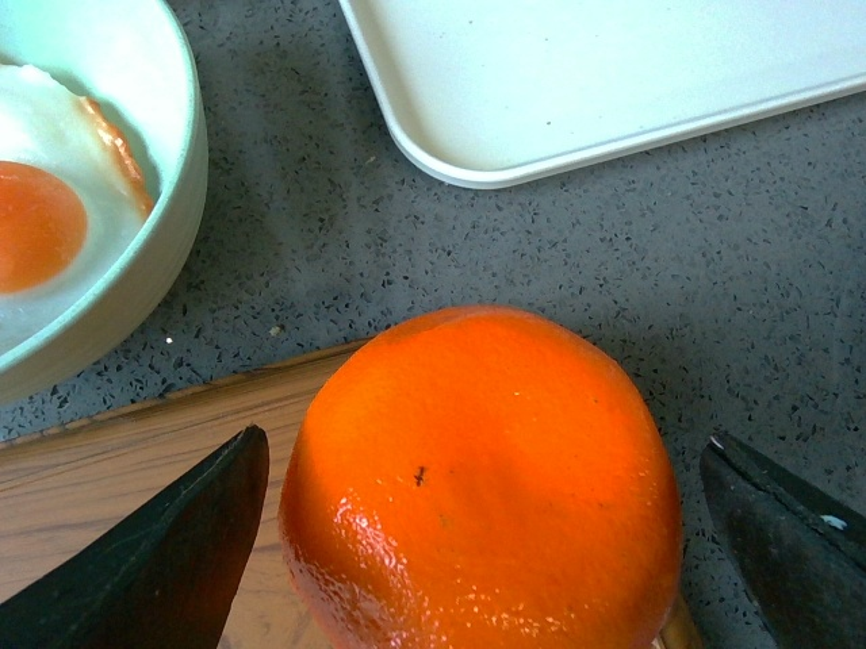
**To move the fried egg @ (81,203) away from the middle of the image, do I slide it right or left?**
Left.

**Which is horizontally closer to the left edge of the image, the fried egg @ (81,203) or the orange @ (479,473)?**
The fried egg.

